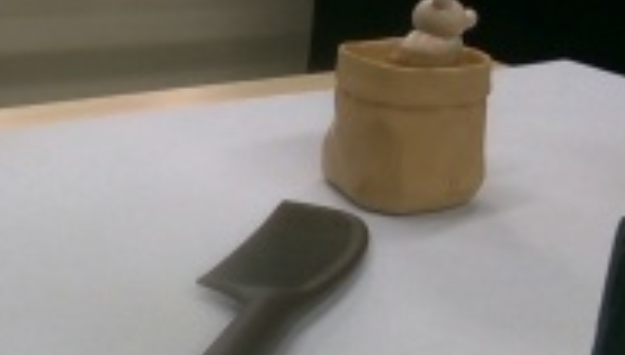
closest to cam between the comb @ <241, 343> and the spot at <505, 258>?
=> The comb @ <241, 343>
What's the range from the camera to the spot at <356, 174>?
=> 38.6 cm
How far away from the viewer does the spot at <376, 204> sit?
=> 38.7 cm
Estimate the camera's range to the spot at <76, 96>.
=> 161.3 cm
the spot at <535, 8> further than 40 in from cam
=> Yes
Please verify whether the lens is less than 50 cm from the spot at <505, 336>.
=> Yes
